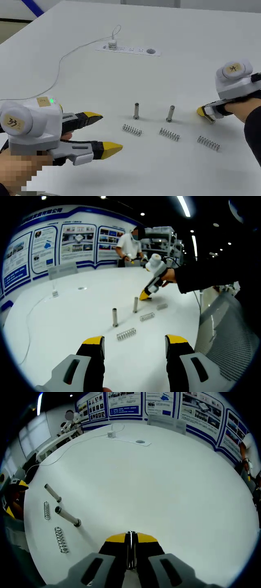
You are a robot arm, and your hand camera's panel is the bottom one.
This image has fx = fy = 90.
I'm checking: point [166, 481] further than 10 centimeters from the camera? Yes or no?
yes
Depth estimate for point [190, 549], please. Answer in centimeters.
roughly 9.8 centimeters
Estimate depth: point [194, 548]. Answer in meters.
roughly 0.097 meters
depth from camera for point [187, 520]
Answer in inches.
roughly 5.2 inches
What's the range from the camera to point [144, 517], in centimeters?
roughly 13.9 centimeters
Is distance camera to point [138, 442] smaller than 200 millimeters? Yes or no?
no
